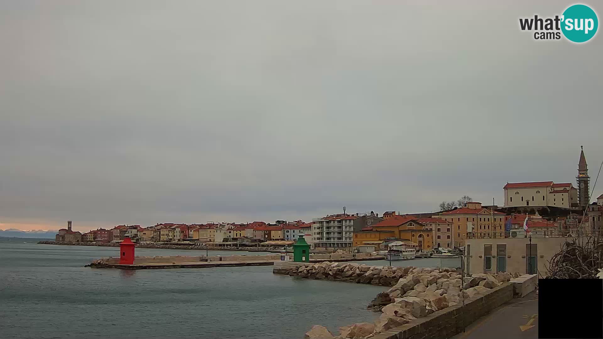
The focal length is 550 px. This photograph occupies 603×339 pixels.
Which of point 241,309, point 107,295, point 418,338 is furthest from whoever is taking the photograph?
point 107,295

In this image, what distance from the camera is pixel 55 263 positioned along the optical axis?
7481 cm

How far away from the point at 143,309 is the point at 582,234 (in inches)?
809

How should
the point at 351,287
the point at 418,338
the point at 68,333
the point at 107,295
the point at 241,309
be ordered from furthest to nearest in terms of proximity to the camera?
the point at 351,287 > the point at 107,295 > the point at 241,309 > the point at 68,333 > the point at 418,338

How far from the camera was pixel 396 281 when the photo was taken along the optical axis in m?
41.6

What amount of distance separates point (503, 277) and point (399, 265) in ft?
144

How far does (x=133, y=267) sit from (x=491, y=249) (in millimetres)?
39398

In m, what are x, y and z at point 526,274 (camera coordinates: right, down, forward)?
(10.14, 4.74, 24.72)

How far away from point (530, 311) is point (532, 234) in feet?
52.4

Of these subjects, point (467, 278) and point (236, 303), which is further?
point (236, 303)

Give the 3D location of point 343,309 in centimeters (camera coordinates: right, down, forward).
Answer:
(204, 684, 2670)

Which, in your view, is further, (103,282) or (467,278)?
(103,282)

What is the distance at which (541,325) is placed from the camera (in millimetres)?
4750

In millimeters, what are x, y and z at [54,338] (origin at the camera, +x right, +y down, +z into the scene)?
(-8705, 5971, 19328)

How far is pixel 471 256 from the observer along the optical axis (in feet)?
99.4

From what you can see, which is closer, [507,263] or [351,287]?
[507,263]

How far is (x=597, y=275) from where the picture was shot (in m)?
9.78

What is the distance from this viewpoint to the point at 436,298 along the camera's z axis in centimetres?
1617

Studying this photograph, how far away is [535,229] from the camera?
31.7 meters

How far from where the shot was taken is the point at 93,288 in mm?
38812

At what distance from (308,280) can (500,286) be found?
31998mm

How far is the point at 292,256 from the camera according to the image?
216 ft

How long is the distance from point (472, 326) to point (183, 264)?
52821mm
